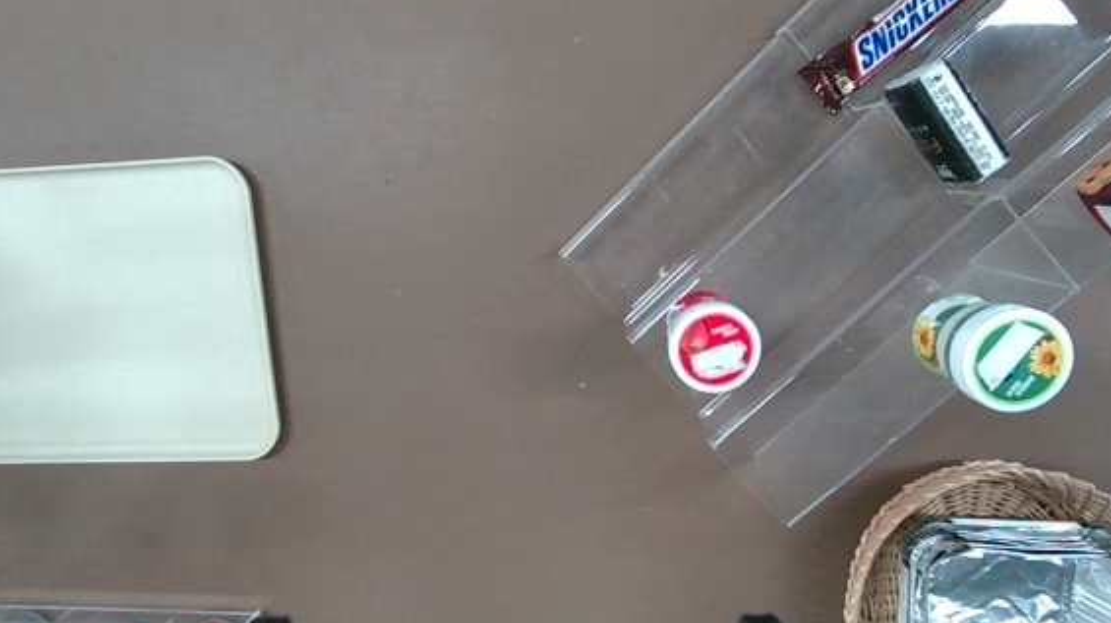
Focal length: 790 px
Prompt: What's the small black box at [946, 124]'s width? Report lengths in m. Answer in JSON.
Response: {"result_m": 0.040}

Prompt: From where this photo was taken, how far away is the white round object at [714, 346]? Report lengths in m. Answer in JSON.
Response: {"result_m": 0.424}

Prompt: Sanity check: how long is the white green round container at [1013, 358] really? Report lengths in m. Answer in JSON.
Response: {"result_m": 0.084}

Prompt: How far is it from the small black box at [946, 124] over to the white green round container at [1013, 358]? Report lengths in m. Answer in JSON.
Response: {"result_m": 0.131}

